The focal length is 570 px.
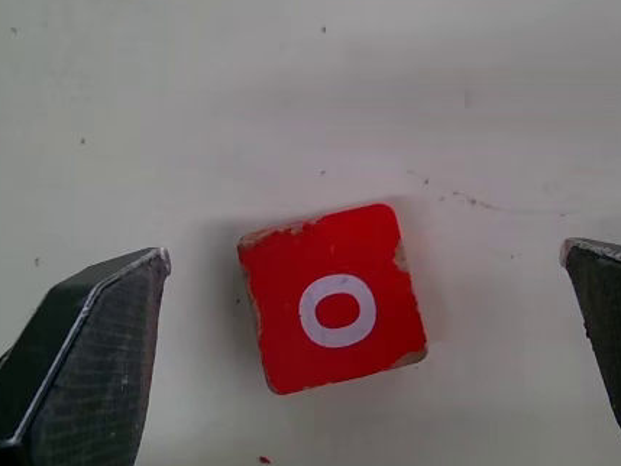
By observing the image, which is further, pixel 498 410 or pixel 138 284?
pixel 498 410

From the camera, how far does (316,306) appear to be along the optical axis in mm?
110

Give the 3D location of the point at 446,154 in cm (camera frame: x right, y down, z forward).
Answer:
(3.0, -1.7, 12.4)

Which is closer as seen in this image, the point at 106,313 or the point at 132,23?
the point at 106,313

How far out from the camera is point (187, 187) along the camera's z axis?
124 millimetres

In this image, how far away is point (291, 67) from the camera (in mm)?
128

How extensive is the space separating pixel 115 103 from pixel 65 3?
2.7 cm

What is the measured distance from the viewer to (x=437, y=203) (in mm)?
123

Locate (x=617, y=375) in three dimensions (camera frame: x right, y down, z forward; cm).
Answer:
(4.7, 2.2, 8.6)

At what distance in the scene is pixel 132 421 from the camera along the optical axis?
0.082m

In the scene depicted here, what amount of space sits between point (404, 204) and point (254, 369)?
4.7 cm

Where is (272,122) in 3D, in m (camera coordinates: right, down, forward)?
(-0.008, -0.025, 0.126)

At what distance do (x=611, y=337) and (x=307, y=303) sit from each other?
0.173 feet

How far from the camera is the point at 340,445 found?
11.3 centimetres

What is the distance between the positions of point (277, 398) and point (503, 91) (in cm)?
8.2

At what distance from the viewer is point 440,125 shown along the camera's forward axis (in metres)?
0.125

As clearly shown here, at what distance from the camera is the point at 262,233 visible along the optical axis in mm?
116

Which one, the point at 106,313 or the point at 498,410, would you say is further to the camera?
the point at 498,410

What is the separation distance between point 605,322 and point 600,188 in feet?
0.144

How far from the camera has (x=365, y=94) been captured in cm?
12.6

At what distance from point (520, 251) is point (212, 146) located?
7.0 cm
